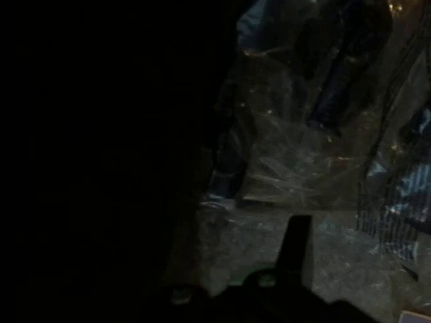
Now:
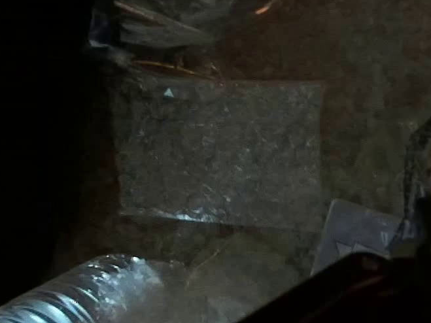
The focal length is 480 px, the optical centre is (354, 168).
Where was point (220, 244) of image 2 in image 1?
out of view
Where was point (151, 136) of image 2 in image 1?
[233, 258]
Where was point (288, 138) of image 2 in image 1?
[361, 258]
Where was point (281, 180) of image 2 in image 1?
[354, 294]
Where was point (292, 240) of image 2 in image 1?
out of view
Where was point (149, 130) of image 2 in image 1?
[232, 253]
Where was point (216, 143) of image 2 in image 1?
hidden
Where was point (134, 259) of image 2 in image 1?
out of view
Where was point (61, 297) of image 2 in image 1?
out of view
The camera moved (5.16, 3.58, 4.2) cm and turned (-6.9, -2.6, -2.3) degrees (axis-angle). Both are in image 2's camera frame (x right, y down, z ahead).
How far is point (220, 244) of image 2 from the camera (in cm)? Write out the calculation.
Same point in image 1: out of view, so can't triangulate
Depth ≈ 28.3 cm
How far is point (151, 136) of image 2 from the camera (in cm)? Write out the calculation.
Same point in image 1: (233, 258)
Lens distortion: small
With the camera's turn undone = (233, 258) rotated by (6.9, 2.6, 2.3) degrees = (255, 194)
Parallax in x = 255 − 151 = 104 px
Pixels from centre = 255 − 354 = -99 px
Depth = (focal length × move right − pixels from centre × move ahead) / parallax = (480 × 5.16 − (-99) × 4.2) / 104 = (2476.8 − (-415.8)) / 104 = 2892.6 / 104 = 27.8 cm
